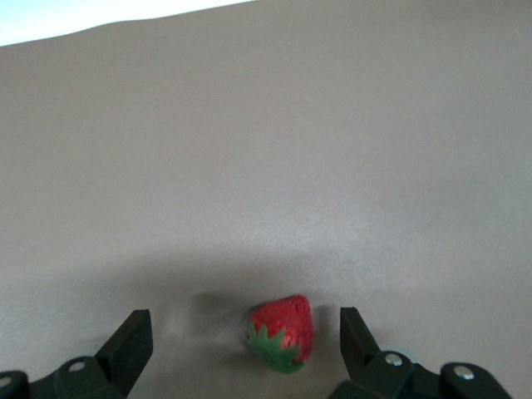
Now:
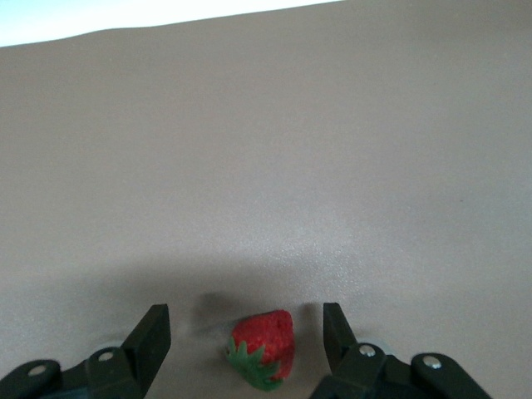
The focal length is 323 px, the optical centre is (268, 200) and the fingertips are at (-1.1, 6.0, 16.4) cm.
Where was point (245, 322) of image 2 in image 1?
[264, 307]
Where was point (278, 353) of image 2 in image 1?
[297, 337]
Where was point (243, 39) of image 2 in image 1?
[251, 27]
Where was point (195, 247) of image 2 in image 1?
[211, 236]
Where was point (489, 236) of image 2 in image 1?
[504, 216]
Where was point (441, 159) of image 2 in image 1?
[454, 140]
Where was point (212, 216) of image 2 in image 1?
[226, 205]
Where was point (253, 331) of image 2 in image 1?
[272, 316]
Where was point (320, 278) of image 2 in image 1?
[335, 262]
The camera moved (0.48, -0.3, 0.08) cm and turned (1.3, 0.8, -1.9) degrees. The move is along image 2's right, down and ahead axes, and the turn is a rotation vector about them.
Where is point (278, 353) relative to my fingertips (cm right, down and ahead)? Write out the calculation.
Same point in image 1: (297, 337)
Lens distortion: small
Corrected for the turn = (297, 337) rotated by (-1.3, -0.8, 1.9) degrees = (288, 346)
Disparity in x = 288 - 278 = 10 px
Pixels from centre = 288 - 268 = 20 px
Depth = (focal length * move right - pixels from centre * move ahead) / disparity = (323 * 0.48 - 20 * 0.08) / 10 = (155.04 - 1.6) / 10 = 153.44 / 10 = 15.3 cm
Right of the camera = (x - centre x) * depth / focal length = (278 - 268) * 15.3 / 323 = 0.5 cm
Down from the camera = (y - centre y) * depth / focal length = (353 - 200) * 15.3 / 323 = 7.2 cm
From the fingertips = (right, down, depth) - fingertips = (0.5, 7.2, 15.3) - (-1.1, 6.0, 16.4) = (1.6, 1.2, -1.1) cm
Would the fingertips close on that exact spot? maybe
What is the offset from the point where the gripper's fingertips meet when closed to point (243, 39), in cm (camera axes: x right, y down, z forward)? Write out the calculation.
Same point in image 1: (251, 27)
Lens distortion: small
Corrected for the turn = (251, 27) rotated by (-1.3, -0.8, 1.9) degrees = (252, 36)
Disparity in x = 252 - 243 = 9 px, too small to triangulate
Estimated depth ~ 20.8 cm
Right of the camera = (x - centre x) * depth / focal length = (243 - 268) * 20.8 / 323 = -1.6 cm
Down from the camera = (y - centre y) * depth / focal length = (39 - 200) * 20.8 / 323 = -10.4 cm
From the fingertips = (right, down, depth) - fingertips = (-1.6, -10.4, 20.8) - (-1.1, 6.0, 16.4) = (-0.5, -16.4, 4.4) cm
Would the fingertips close on that exact spot? no
